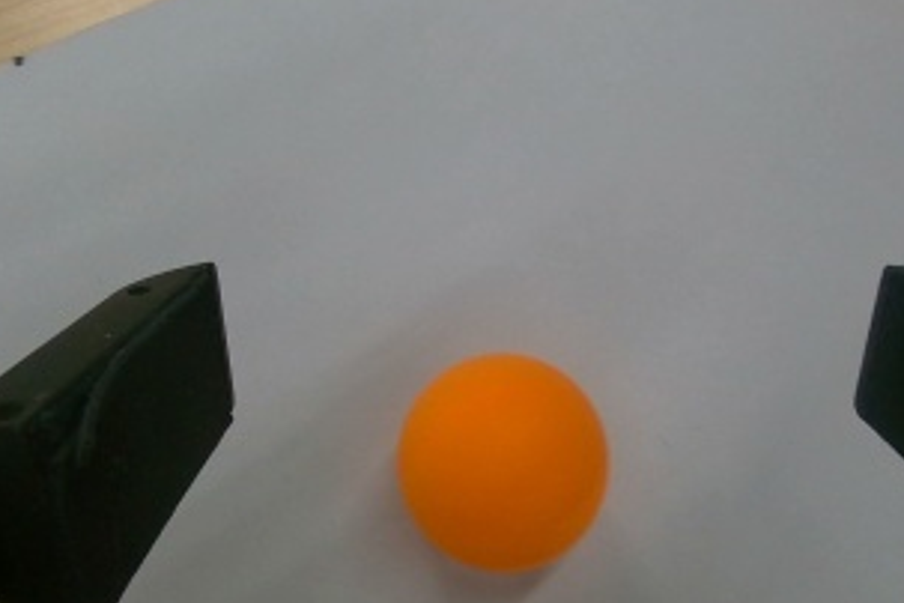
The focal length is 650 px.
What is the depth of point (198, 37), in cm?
18.9
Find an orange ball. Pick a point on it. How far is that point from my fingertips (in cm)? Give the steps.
Where the fingertips would meet: pixel (532, 289), depth ≈ 11.2 cm
Orange ball: pixel (505, 461), depth ≈ 11.4 cm
Ahead = object depth - fingertip depth = 11.4 - 11.2 = 0.2 cm
Right of the fingertips ≈ -0.4 cm
Down from the fingertips ≈ 3.0 cm
Distance = √(ahead² + right² + down²) = √(0.2² + (-0.4)² + 3.0²) = 3.0 cm
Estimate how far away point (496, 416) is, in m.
0.116
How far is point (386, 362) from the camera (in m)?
0.154
